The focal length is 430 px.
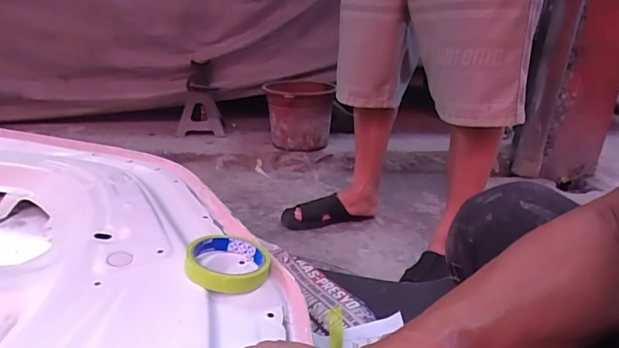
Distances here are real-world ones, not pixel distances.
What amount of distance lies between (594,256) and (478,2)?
565mm

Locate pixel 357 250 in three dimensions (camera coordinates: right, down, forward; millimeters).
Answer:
(119, 191, 1073)

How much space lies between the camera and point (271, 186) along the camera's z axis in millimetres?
1405

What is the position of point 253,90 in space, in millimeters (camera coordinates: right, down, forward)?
(-229, -343, 1766)

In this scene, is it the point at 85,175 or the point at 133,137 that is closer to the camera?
the point at 85,175

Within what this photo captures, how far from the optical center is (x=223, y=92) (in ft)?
5.776

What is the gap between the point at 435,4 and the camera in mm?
786

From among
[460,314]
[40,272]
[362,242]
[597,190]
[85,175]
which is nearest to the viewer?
[460,314]

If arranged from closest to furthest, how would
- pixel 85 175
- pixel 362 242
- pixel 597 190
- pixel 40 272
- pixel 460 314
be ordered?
pixel 460 314 → pixel 40 272 → pixel 85 175 → pixel 362 242 → pixel 597 190

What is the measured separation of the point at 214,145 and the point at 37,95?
0.804 metres

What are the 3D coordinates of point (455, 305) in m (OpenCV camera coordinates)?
(0.094, 0.085, 0.277)

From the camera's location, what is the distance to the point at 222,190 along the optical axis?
1379 millimetres

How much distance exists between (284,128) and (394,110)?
25.57 inches

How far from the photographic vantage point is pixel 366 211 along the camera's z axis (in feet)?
3.938

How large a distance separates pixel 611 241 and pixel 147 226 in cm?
49.0

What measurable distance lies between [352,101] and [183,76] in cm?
103.9

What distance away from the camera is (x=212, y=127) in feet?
5.900

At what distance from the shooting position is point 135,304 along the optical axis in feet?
1.375

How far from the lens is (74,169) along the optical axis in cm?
75.0

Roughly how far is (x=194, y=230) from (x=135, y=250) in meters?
0.097

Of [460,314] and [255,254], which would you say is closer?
[460,314]

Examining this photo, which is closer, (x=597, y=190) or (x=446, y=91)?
(x=446, y=91)

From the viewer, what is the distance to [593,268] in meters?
0.278
